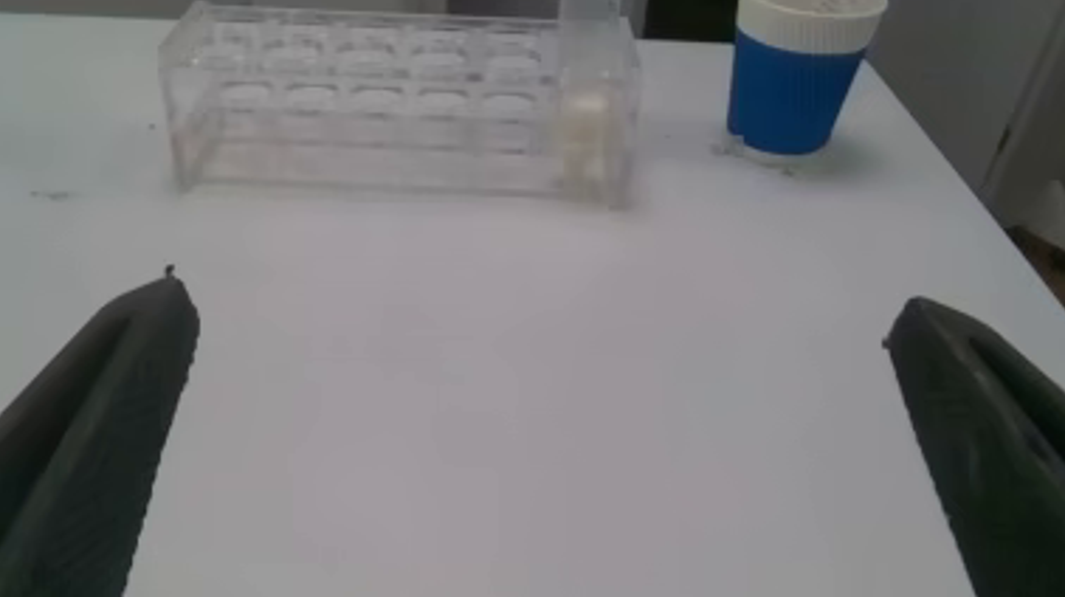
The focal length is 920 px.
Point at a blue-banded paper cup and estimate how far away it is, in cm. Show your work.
Position in the image: (801, 43)
Edges: (735, 57), (859, 68)
Size in pixels = sqrt((859 - 735)^2 + (68 - 57)^2) = 124 px
Actual size ≈ 6.4 cm
Depth = focal length * actual size / size in pixels = 920 * 6.4 / 124 = 47.5 cm
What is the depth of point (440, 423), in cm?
35.1
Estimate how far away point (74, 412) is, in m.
0.10
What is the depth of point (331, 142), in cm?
47.1
